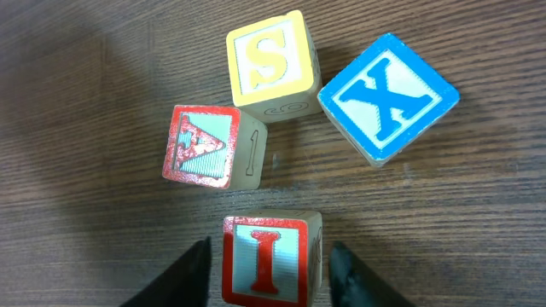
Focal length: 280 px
> If a laser pointer's dot moved from the cube near 271,52 to the blue block near 386,98 on a screen displaying this picture, would it travel right or left?
1. left
2. right
2
> Using pixel coordinates with the origin at the top-left corner, does the blue block near 386,98 have a smaller x value than the cube near 271,52?
1. yes
2. no
2
